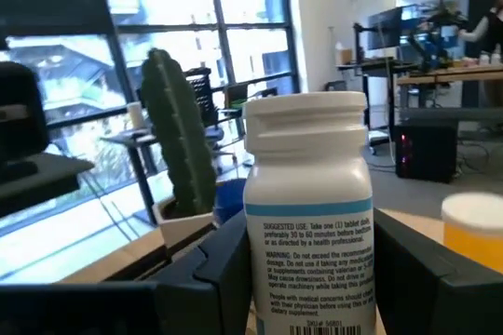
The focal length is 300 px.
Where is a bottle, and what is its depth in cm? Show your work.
Pixel: (307, 189)
Edges: (246, 215), (372, 212)
Size in pixels = √((372 - 246)² + (215 - 212)²) = 126 px
True size ≈ 3.4 cm
Distance = focal length · true size / size in pixels = 300 · 3.4 / 126 = 8.1 cm
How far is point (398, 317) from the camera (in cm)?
7.7
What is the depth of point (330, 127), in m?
0.080
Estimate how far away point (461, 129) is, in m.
2.699
